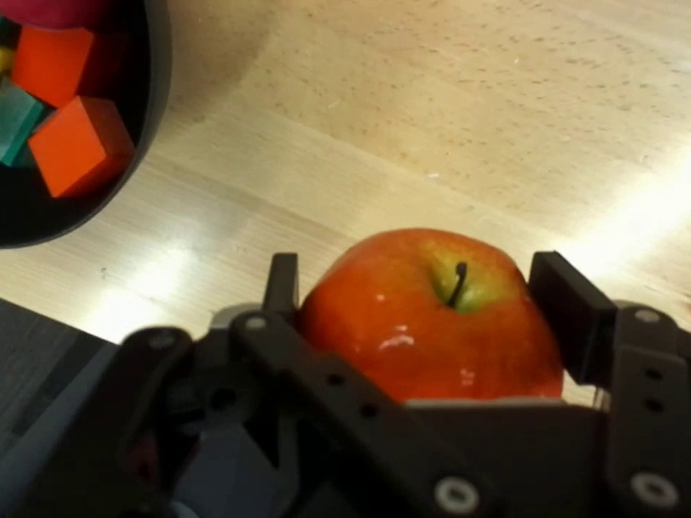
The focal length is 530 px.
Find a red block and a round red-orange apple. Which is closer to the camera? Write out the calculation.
Red block: at (80, 147), depth ≈ 21.6 cm
Round red-orange apple: at (430, 324), depth ≈ 13.2 cm
Compare the depths: 13.2 < 21.6
Closer: round red-orange apple
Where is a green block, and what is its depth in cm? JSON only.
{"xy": [8, 122], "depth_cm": 22.5}
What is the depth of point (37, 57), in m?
0.215
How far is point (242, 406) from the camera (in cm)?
11.7
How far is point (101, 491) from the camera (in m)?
0.073
